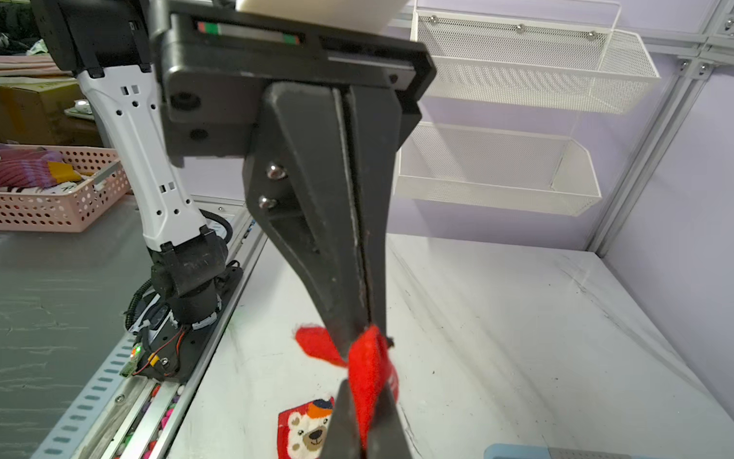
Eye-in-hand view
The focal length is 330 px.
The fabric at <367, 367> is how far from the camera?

3.3 in

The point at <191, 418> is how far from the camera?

15.4 in

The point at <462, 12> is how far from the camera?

20.3 in

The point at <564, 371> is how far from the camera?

19.3 in

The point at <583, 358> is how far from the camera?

20.3 in

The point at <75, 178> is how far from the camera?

25.9 in

